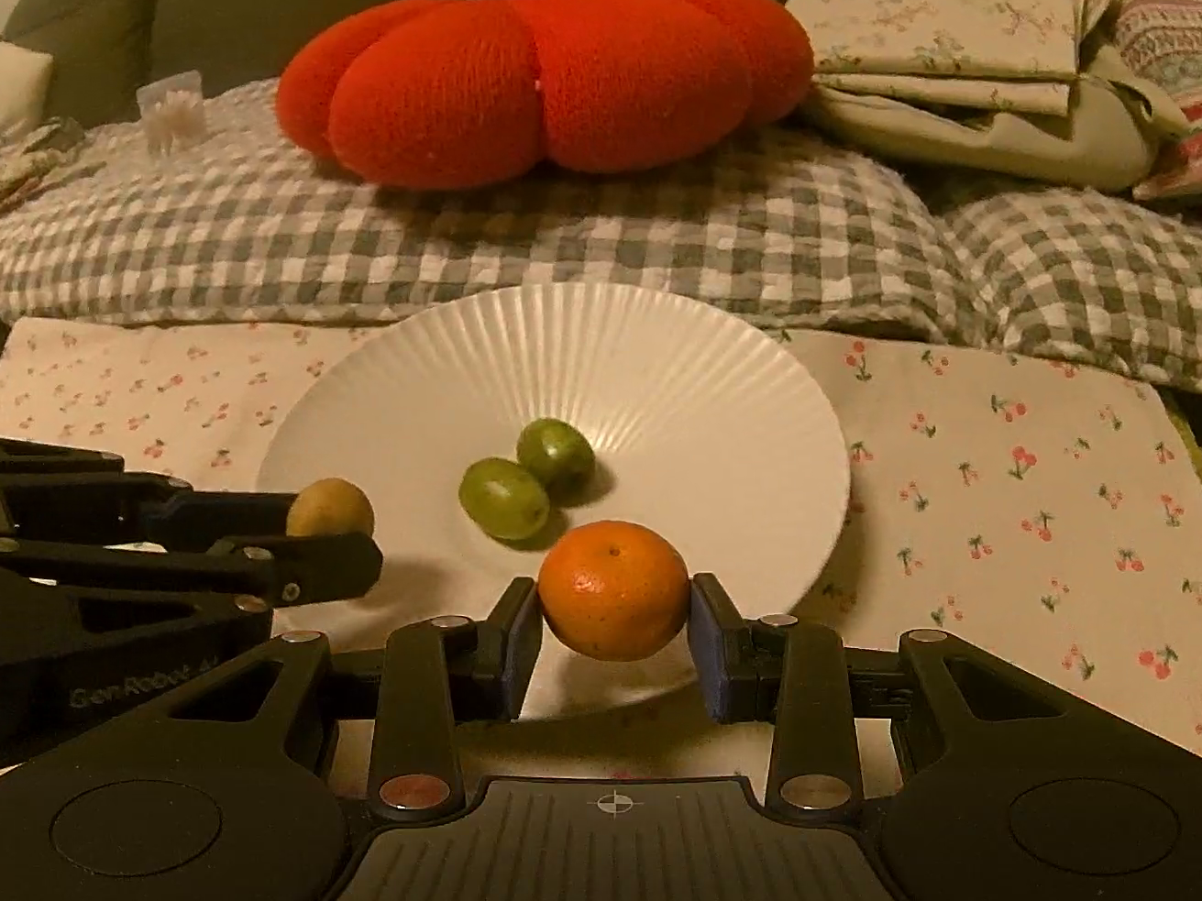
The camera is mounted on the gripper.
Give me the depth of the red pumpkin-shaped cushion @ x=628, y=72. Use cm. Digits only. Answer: 30.8
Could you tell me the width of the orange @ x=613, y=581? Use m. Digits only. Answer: 0.029
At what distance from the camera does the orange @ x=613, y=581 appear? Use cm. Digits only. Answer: 12.5
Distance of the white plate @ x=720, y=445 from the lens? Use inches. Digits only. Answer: 10.1
